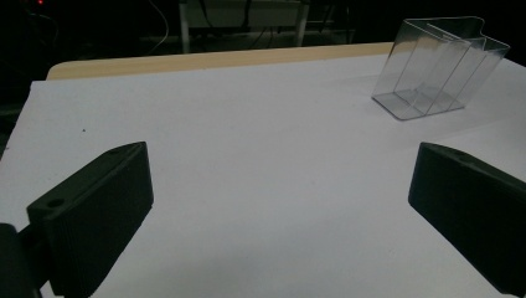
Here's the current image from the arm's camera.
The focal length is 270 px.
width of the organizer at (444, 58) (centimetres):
16.2
